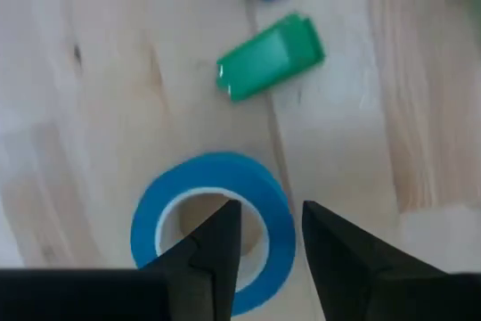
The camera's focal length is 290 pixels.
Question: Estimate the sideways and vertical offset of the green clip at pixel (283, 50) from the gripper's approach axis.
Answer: right: 0.1 inches, up: 2.2 inches

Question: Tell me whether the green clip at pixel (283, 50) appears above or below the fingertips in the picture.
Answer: above

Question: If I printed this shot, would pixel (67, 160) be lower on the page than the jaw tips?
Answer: no

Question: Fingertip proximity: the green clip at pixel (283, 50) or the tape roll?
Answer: the tape roll

